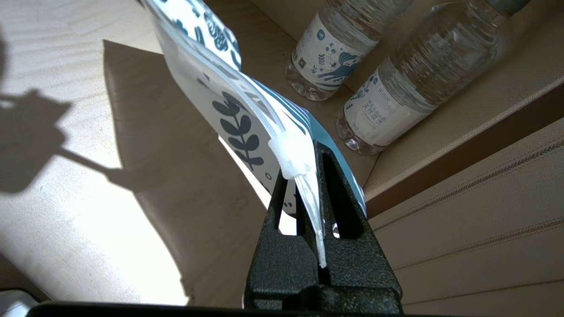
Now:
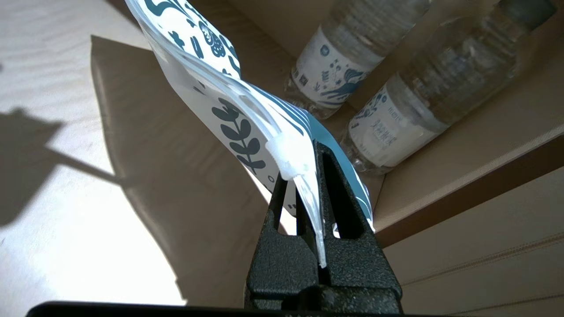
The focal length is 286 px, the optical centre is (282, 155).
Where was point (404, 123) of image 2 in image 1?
[393, 103]
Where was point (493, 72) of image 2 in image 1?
[474, 55]
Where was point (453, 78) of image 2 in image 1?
[438, 62]
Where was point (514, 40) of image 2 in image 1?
[495, 25]
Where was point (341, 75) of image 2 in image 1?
[336, 58]
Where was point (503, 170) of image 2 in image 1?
[472, 144]
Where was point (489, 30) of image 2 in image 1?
[472, 15]
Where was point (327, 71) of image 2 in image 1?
[323, 54]
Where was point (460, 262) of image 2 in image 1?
[457, 245]
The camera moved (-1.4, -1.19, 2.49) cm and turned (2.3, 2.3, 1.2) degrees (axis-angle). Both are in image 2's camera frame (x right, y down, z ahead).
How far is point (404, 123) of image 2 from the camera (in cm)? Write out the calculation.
Match in image 1: (393, 103)
Lens distortion: small
Corrected for the turn = (393, 103) rotated by (-2.3, -2.3, -1.2) degrees = (378, 113)
Parallax in x = 378 - 404 = -26 px
Pixels from centre = 378 - 282 = 96 px
Depth = (focal length · move right - pixels from centre · move ahead) / parallax = (286 · (-1.4) - 96 · 2.49) / (-26) = (-400.4 - 239.04) / (-26) = -639.44 / (-26) = 24.6 cm
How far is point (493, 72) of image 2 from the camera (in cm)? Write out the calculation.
Match in image 1: (474, 55)
Lens distortion: small
Corrected for the turn = (474, 55) rotated by (-2.3, -2.3, -1.2) degrees = (454, 66)
Parallax in x = 454 - 493 = -39 px
Pixels from centre = 454 - 282 = 172 px
Depth = (focal length · move right - pixels from centre · move ahead) / parallax = (286 · (-1.4) - 172 · 2.49) / (-39) = (-400.4 - 428.28) / (-39) = -828.68 / (-39) = 21.2 cm
